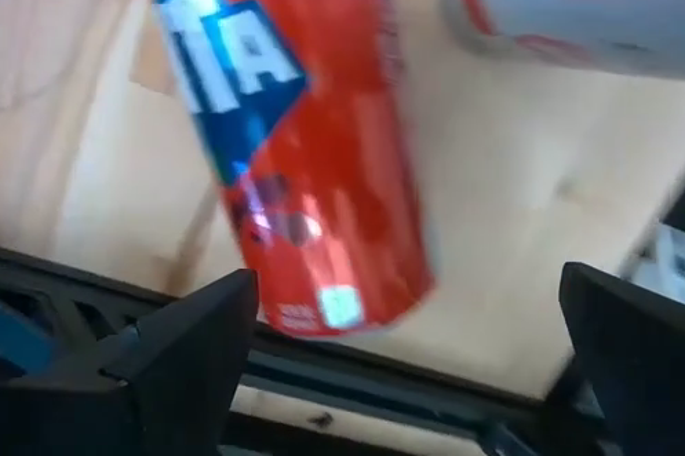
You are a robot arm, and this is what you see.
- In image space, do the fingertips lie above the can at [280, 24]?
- No.
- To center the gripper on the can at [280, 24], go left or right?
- Left.
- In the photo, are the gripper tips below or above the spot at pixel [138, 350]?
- Above.
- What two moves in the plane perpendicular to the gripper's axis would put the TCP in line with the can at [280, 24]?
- Left: 3.0 cm, then up: 6.1 cm.
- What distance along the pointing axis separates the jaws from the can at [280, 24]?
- About 1.6 cm.
